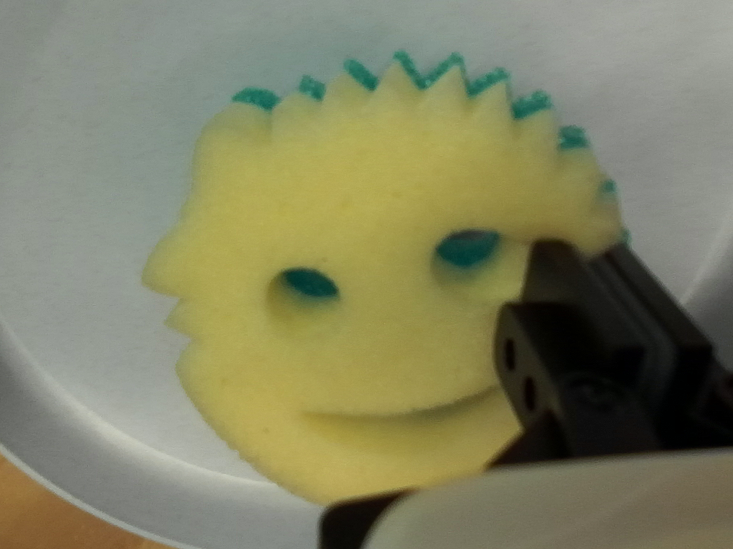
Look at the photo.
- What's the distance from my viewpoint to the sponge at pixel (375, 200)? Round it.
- About 15 cm
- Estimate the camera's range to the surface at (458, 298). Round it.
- About 16 cm
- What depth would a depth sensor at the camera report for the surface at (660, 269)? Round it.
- About 24 cm
